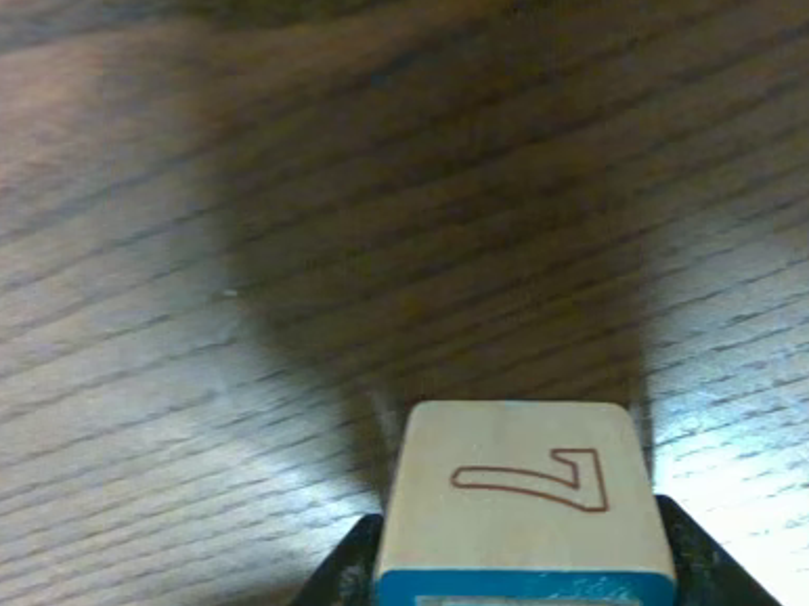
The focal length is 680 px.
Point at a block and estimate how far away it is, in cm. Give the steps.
Location: (527, 577)
Opposite edges: (380, 549), (667, 549)
Size in pixels = 667 - 380 = 287 px
Physical size: about 3.1 cm
Distance = focal length * physical size / size in pixels = 680 * 3.1 / 287 = 7.3 cm
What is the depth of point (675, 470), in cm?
9.9
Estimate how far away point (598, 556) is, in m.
0.07
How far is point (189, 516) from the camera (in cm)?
10.3
